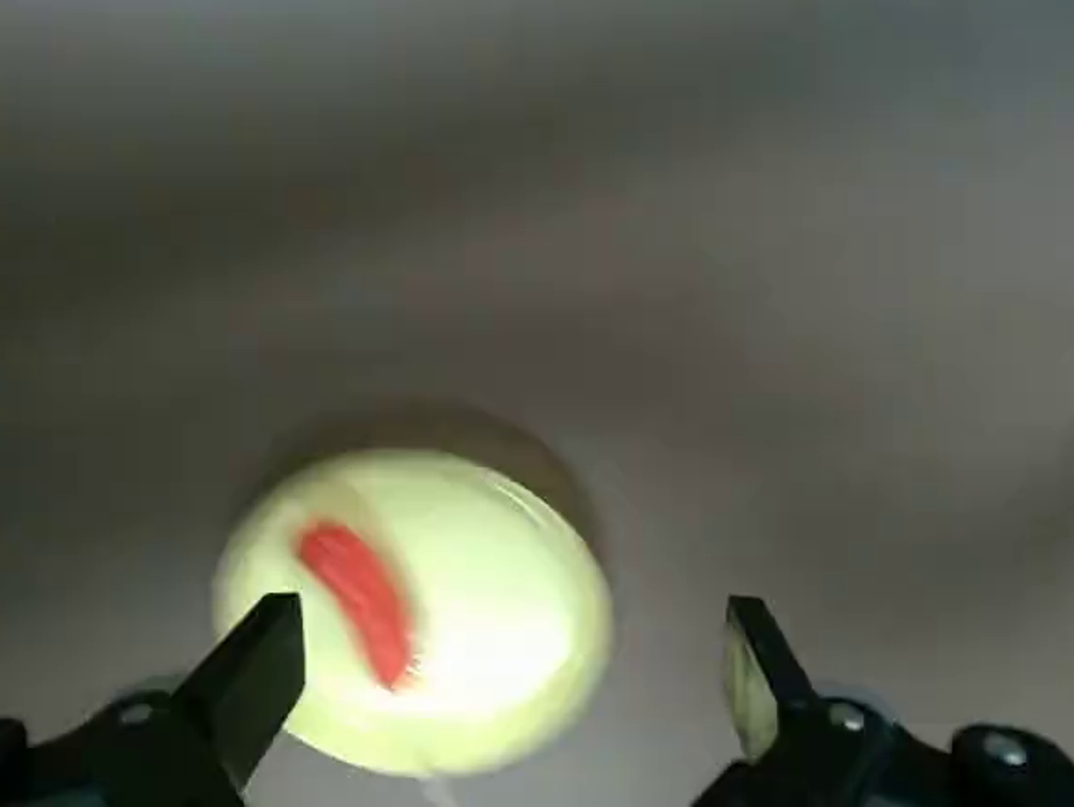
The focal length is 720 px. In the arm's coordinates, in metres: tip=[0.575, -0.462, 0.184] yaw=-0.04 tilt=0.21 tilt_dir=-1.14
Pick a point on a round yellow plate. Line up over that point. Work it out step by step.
Round yellow plate: pixel (515, 586)
Where the gripper would land: (506, 360)
Error right in the image ≈ 0.002 m
Error up in the image ≈ -0.121 m
Image right, in the arm's axes = (cos(yaw), sin(yaw)) = (cos(-0.04), sin(-0.04)) = (0.999, -0.040)
Image up, in the arm's axes = (-sin(yaw), cos(yaw)) = (0.040, 0.999)
Move = error right * image right + error up * image up = 0.002 * (0.999, -0.040) + (-0.121) * (0.040, 0.999) = (-0.003, -0.121) m
Goal = tip + move = (0.575, -0.462) + (-0.003, -0.121) = (0.572, -0.583) m
Distance to move = sqrt((-0.003)^2 + (-0.121)^2) = 0.121 m
Already lined up (within 0.02 m)? 0.121 >= 0.02, so no
